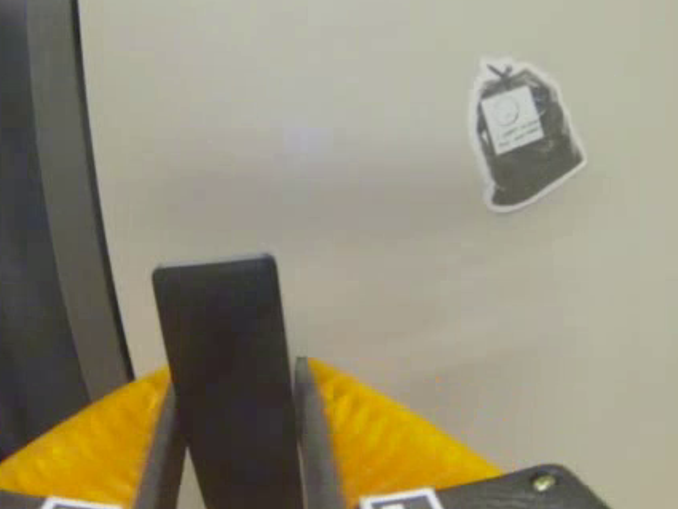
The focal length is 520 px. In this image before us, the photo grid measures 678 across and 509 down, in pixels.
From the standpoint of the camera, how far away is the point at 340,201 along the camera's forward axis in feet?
0.466

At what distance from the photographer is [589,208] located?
15.7 cm

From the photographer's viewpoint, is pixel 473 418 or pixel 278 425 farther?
pixel 473 418

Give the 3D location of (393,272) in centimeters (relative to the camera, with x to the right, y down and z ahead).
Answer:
(1.6, 0.6, 15.1)

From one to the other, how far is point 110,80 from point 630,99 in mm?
165

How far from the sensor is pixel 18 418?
710 mm

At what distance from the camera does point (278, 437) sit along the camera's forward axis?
0.402 ft

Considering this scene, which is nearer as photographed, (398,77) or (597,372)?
(398,77)

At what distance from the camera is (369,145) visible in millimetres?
140

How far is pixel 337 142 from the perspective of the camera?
0.138 meters

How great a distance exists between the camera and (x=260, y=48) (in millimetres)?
127

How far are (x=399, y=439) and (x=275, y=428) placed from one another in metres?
0.033

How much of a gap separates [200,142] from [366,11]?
0.062 meters

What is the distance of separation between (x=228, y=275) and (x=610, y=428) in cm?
18.7

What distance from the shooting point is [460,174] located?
0.486 ft

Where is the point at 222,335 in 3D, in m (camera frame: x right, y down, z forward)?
(-0.025, 0.021, 0.113)

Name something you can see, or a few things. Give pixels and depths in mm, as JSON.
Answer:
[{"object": "black bag-shaped sticker", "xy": [524, 133], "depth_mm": 148}]
